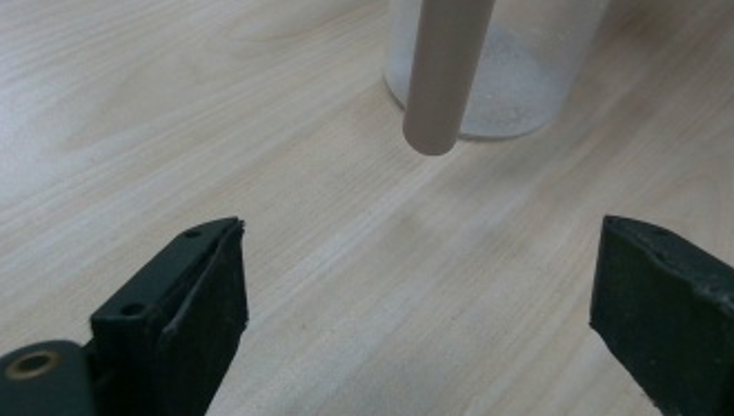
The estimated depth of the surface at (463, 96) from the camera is 138 mm.
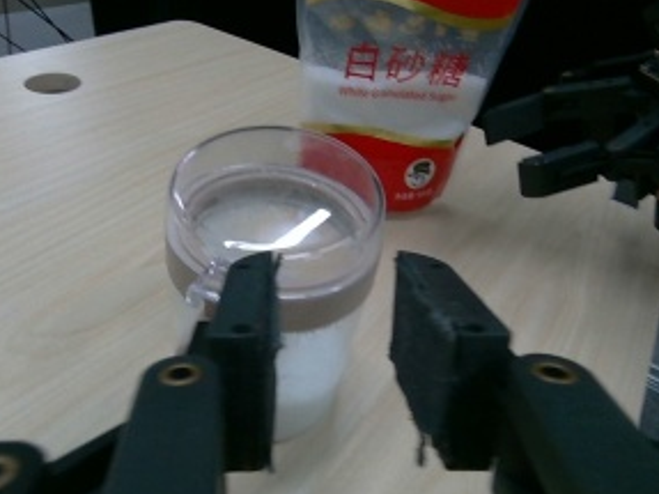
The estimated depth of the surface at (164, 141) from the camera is 399 mm.
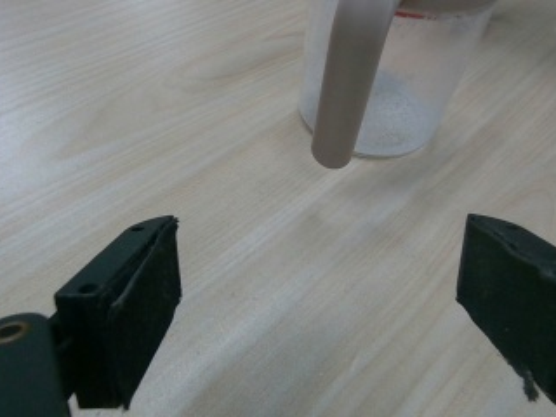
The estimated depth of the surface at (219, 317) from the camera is 141 mm.
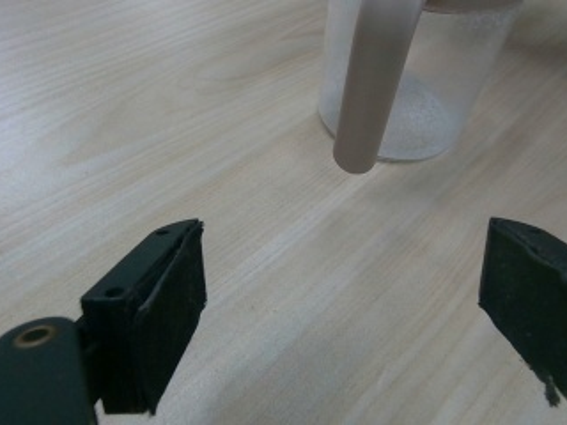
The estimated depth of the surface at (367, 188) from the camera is 180 mm.
